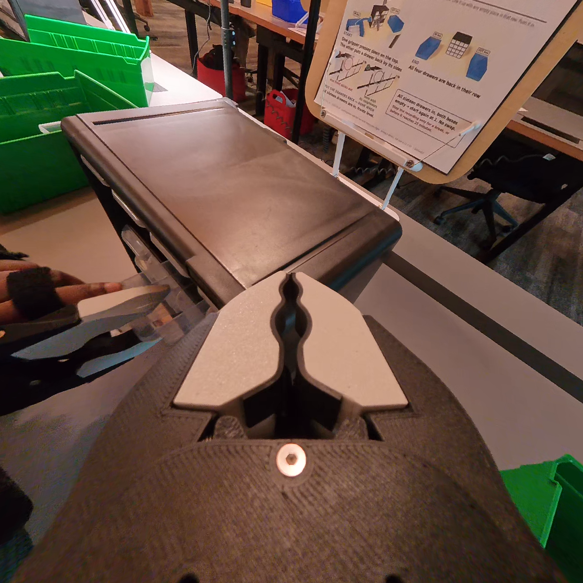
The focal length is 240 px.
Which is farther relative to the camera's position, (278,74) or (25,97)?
(278,74)

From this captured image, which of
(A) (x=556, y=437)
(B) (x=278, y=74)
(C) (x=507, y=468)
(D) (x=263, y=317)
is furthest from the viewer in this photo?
(B) (x=278, y=74)

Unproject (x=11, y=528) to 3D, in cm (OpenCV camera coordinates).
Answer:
(-15.5, 13.1, 13.5)

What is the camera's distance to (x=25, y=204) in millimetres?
406

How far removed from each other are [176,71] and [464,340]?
1.17m

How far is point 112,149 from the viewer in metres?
0.19

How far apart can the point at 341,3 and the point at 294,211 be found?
0.45m

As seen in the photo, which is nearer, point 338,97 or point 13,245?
point 13,245

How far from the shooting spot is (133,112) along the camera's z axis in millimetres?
224

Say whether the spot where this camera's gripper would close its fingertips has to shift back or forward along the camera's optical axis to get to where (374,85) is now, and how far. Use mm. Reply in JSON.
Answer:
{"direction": "forward", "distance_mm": 255}

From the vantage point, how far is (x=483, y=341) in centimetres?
42.1

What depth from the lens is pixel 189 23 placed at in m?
2.33

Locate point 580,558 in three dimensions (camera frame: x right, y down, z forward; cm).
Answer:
(30.3, 28.1, 25.7)

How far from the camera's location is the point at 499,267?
1697 millimetres

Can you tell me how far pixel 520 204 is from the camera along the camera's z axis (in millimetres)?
2275

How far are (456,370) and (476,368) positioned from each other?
0.127ft

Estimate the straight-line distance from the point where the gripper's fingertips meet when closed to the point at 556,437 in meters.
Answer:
0.48

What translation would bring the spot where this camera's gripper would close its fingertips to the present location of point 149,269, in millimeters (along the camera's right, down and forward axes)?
(-124, -11, 70)

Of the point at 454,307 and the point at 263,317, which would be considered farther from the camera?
the point at 454,307

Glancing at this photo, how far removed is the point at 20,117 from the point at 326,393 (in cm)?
76.2

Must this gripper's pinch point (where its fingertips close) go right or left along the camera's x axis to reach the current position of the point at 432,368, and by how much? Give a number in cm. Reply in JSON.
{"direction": "right", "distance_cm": 21.7}

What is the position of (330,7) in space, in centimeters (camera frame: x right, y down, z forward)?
(6.4, -46.5, 40.1)

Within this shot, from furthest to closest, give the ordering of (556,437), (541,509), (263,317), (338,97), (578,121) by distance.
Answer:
1. (578,121)
2. (338,97)
3. (556,437)
4. (541,509)
5. (263,317)

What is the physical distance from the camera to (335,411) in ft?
0.22

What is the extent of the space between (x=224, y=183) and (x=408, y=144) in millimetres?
357

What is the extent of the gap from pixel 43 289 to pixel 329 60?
0.54 meters

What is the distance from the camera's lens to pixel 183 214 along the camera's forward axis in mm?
164
